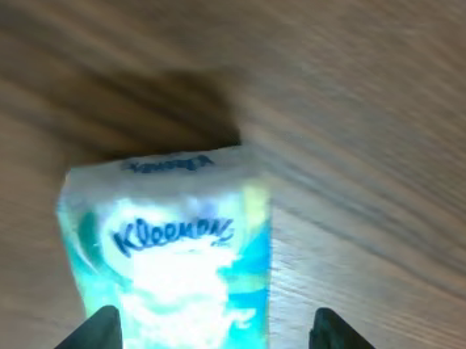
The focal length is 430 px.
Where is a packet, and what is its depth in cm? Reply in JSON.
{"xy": [163, 215], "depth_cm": 10.1}
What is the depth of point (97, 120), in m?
0.120
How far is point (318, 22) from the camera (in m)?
0.118
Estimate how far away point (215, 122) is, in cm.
12.6
